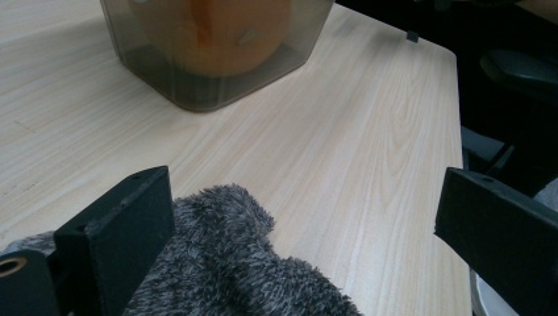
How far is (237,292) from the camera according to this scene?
4.93 inches

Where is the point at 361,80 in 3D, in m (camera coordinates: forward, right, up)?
(0.359, 0.103, 0.097)

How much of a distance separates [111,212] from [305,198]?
0.537 feet

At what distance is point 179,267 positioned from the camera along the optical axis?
0.14 m

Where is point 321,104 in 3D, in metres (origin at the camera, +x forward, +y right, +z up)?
(0.304, 0.045, 0.057)

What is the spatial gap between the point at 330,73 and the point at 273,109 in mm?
120

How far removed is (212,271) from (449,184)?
0.11 m

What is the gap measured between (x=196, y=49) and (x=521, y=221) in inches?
8.10

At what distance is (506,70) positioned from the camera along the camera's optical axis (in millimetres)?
357

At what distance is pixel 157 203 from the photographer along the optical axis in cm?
8.0

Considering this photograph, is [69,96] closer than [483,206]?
No

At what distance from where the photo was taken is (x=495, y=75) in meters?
0.36

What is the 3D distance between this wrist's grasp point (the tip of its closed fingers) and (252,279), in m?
0.05

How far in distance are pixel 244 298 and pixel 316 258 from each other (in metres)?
0.07

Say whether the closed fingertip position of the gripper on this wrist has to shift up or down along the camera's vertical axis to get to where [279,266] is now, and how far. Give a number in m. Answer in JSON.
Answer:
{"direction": "down", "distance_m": 0.041}

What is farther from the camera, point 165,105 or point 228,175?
point 165,105

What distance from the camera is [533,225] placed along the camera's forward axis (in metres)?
0.07

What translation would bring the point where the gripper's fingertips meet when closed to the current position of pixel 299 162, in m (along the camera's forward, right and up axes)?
(0.125, 0.007, 0.004)

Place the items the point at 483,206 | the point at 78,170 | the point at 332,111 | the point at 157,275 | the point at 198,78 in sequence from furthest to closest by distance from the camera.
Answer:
the point at 332,111 → the point at 198,78 → the point at 78,170 → the point at 157,275 → the point at 483,206

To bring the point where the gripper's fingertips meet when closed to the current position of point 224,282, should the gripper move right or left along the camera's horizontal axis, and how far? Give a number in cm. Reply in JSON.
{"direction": "left", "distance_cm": 3.5}

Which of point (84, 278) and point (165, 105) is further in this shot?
point (165, 105)

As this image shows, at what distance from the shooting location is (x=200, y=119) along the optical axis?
0.25 m

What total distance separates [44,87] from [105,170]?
0.352 feet

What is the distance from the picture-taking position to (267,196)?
0.21 meters

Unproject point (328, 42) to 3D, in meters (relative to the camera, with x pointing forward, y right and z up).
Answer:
(0.415, 0.072, 0.168)

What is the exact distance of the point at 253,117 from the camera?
0.868 feet

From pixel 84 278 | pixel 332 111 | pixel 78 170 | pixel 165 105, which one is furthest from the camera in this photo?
pixel 332 111
